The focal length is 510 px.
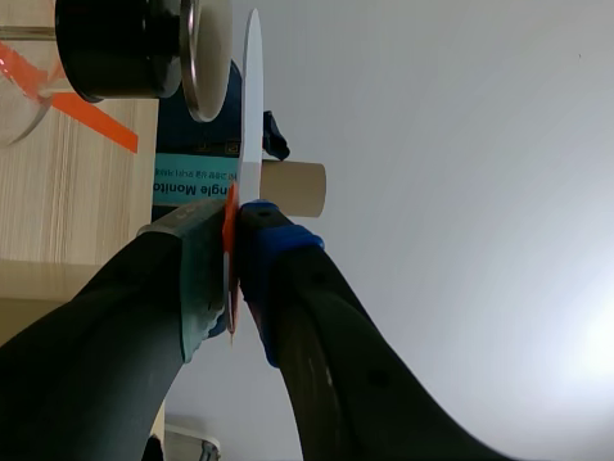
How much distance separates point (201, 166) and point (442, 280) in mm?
1034

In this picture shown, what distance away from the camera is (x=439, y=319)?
5.338 feet

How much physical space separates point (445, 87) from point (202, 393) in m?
1.498

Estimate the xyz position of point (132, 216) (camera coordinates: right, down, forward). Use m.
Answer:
(-0.183, -0.015, 0.519)

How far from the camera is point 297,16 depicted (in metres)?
1.067

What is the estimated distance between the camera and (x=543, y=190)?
4.257 ft

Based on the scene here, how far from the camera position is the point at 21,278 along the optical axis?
0.239m

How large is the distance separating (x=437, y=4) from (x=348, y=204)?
0.536 meters

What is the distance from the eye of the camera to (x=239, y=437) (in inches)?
88.28

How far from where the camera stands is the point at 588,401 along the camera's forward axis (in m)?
1.871

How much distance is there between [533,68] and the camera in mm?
1117

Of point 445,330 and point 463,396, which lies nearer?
point 445,330

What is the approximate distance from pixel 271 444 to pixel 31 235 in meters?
2.164

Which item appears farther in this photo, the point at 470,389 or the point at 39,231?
the point at 470,389

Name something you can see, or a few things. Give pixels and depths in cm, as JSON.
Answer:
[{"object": "black stopper", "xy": [117, 30], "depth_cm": 13.0}]

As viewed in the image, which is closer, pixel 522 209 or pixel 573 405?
pixel 522 209

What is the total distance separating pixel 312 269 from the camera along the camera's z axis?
0.094 metres

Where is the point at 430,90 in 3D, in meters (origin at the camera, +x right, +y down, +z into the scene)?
(0.284, -0.322, 1.154)
